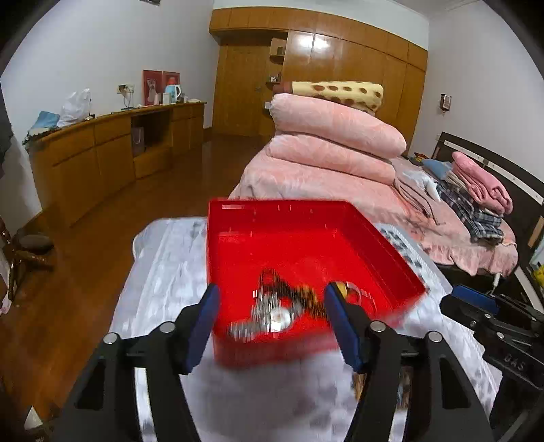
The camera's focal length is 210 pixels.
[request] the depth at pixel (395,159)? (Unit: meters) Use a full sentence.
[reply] Relative to the camera, pixel (395,159) sits at a depth of 1.667 meters.
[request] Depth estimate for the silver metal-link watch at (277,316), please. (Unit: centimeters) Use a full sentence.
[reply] The camera is separated from the silver metal-link watch at (277,316) by 22.2 centimeters.
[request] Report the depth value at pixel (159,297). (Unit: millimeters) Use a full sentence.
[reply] In this image, the depth of pixel (159,297) is roughly 221 millimeters.
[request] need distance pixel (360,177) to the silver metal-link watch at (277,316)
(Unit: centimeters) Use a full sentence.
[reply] In the real scene, pixel (360,177) and the silver metal-link watch at (277,316) are separated by 86.1 centimeters, point to point.
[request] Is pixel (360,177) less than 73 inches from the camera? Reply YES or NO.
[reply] YES
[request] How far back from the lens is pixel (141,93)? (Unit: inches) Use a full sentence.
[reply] Pixel (141,93) sits 60.9 inches from the camera.
